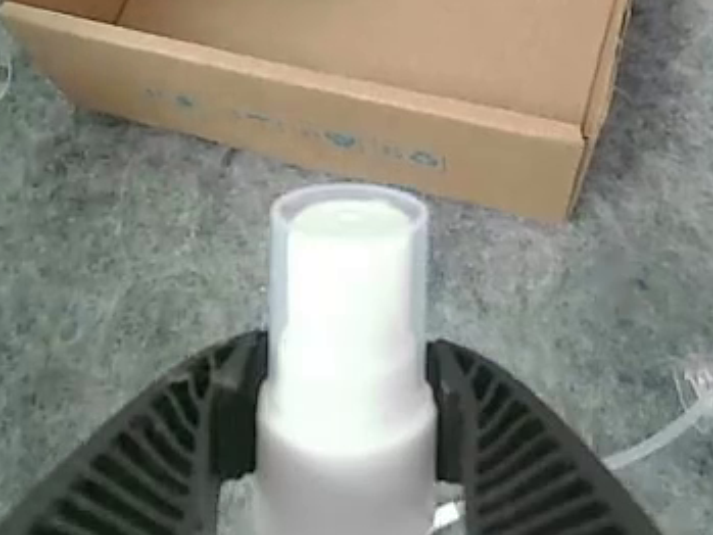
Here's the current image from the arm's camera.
Q: Taking depth into account, what's the distance between pixel x=389, y=82 and pixel x=681, y=272? I need it in millimetres. No need to be exact.
A: approximately 124 mm
Q: So is pixel x=681, y=272 further from the camera than 200 mm, would you say? (yes/no)
A: yes
Q: Would you say pixel x=252, y=405 or pixel x=146, y=235 is farther from the camera?
A: pixel x=146, y=235
